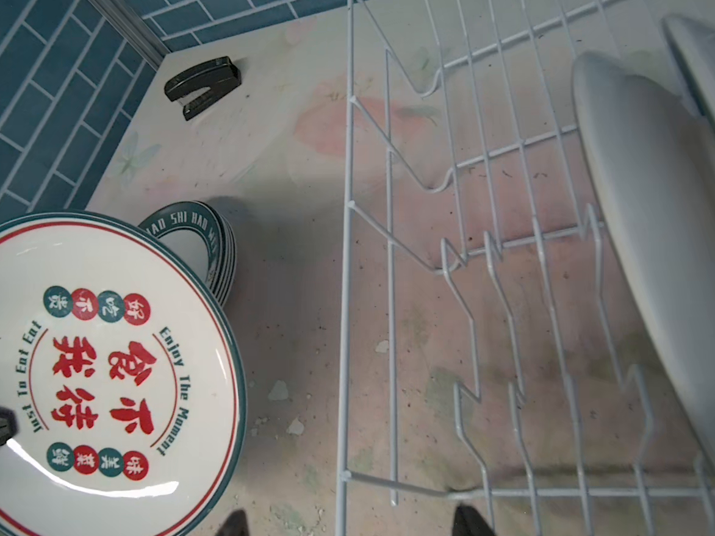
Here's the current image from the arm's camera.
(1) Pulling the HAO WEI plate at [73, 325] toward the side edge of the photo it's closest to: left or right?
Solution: Left
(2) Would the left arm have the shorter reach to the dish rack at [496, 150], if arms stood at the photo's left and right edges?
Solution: No
